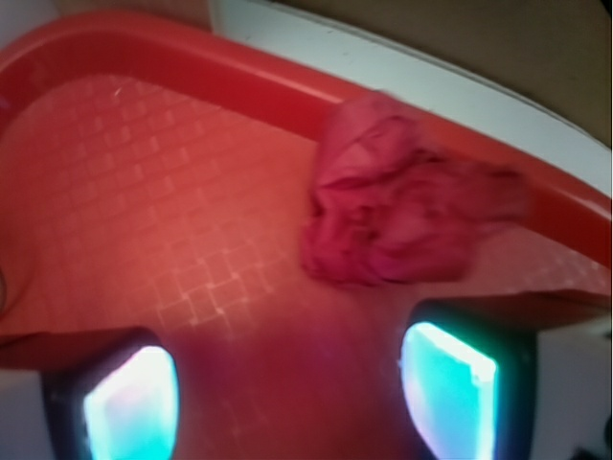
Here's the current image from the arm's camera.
Question: Ranking the spot at pixel (x=262, y=314) and the spot at pixel (x=418, y=225) by distance from the camera, which comes out farther?
Answer: spot at pixel (x=262, y=314)

Question: How much farther from the viewer is the spot at pixel (x=259, y=258) than the spot at pixel (x=397, y=118)? (in centimeters)
Answer: 2.6

Question: Guess how far the spot at pixel (x=286, y=425) is from the lens. (in centimeters)
Answer: 9.1

Question: How far is the spot at pixel (x=88, y=195) from me, looking through this camera? (in centimeters)
Answer: 10.3

Question: how far away is the spot at pixel (x=88, y=195) from the spot at pixel (x=286, y=425)
(in centimeters)
Answer: 9.7

Question: depth from camera for the spot at pixel (x=71, y=117)
(in centimeters)
Answer: 11.0

Question: How far is it from the spot at pixel (x=71, y=117) over to the spot at pixel (x=262, y=314)? (in centimeters)
Answer: 9.9

